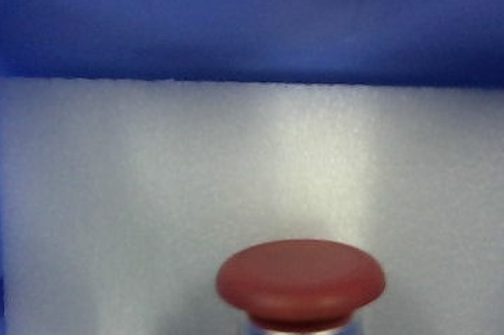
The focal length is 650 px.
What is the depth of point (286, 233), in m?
0.170
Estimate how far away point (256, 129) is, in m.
0.166
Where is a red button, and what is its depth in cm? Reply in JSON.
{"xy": [293, 284], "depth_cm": 14.0}
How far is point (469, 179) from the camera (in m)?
0.167
